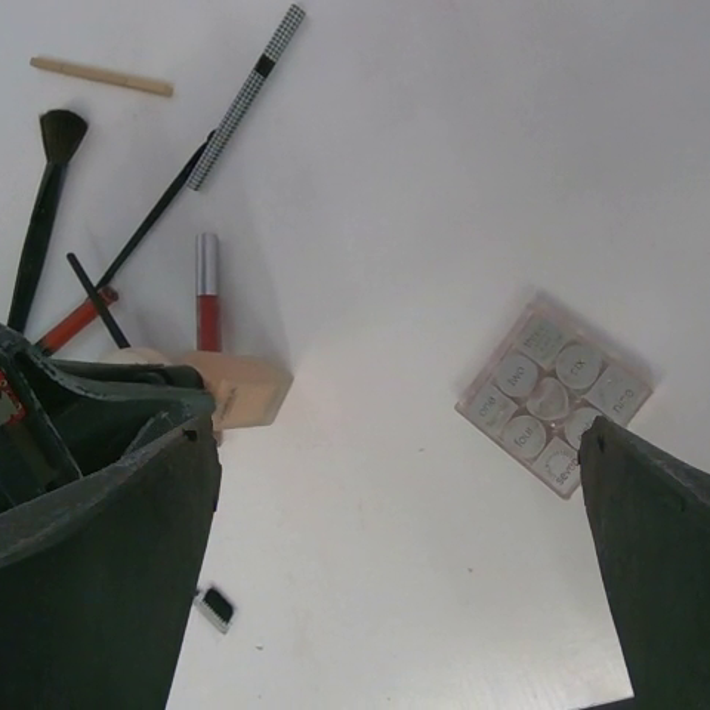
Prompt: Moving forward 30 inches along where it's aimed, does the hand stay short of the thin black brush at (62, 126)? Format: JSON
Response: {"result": false}

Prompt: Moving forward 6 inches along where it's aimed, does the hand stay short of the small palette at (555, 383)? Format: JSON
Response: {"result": false}

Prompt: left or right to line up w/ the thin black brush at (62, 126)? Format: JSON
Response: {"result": "left"}

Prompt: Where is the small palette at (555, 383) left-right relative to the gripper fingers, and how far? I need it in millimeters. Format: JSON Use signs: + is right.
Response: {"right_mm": 72}

